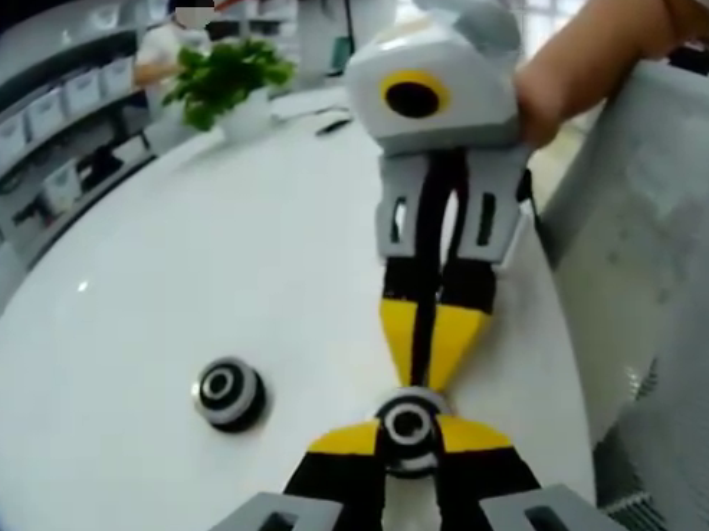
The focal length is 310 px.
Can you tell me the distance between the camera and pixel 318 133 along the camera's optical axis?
594 mm

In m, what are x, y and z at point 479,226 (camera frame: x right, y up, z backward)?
(0.056, 0.018, -0.130)

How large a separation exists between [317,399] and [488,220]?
127 millimetres

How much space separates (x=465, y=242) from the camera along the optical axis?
132mm

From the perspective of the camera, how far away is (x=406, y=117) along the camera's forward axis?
12.3 cm

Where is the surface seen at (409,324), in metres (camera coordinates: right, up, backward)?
(0.026, -0.028, -0.141)

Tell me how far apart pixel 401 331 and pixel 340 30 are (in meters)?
4.67

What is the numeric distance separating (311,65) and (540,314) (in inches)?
184.25

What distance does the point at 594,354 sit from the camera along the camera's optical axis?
0.15 m

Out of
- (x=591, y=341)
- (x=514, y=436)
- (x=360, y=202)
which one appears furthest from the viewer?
(x=360, y=202)

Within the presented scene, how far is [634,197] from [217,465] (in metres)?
0.32

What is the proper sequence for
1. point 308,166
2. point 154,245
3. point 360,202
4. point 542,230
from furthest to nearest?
point 308,166 → point 154,245 → point 360,202 → point 542,230

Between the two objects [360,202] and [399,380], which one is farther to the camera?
[360,202]

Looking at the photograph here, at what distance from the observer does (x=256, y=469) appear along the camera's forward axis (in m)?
0.12

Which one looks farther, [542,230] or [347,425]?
[542,230]

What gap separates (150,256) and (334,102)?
2.794 ft

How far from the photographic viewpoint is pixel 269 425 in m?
0.14

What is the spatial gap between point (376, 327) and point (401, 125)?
0.12 meters

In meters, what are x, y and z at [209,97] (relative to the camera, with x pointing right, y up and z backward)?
(-0.369, 0.406, -0.604)

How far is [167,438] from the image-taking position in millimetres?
142

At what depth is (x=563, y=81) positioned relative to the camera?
152mm

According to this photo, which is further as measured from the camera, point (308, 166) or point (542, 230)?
point (308, 166)

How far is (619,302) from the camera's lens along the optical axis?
0.15 m
